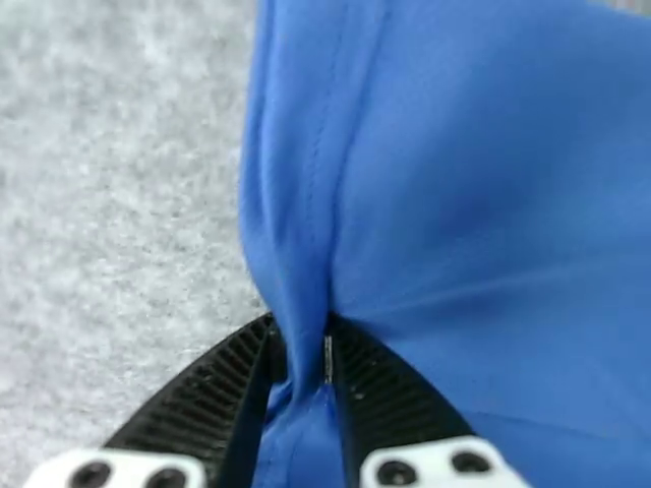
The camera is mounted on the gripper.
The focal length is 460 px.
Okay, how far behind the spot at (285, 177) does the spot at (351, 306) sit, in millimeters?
21
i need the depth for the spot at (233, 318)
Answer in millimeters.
112
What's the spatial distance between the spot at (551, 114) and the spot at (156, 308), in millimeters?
93
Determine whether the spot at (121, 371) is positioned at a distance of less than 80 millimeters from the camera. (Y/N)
N
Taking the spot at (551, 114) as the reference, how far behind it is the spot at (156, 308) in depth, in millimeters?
31
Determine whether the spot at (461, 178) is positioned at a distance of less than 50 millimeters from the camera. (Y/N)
N
